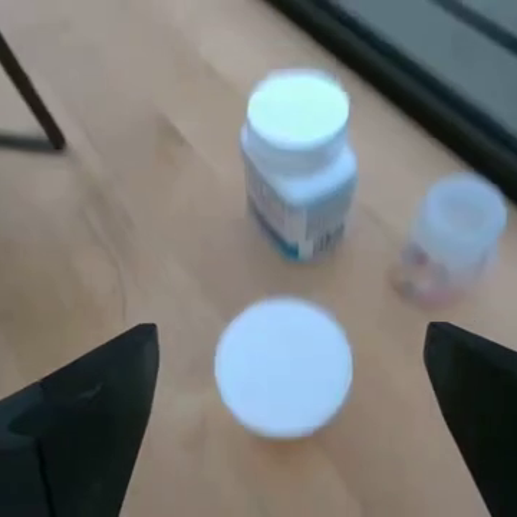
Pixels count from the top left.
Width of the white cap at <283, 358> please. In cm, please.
Best guess: 4.3cm.
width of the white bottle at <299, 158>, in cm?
Something like 4.6cm.
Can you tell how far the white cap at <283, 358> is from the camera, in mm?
Somewhere near 150mm.
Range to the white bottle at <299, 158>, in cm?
About 17.3cm.
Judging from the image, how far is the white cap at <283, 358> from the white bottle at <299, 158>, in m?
Close to 0.074m.
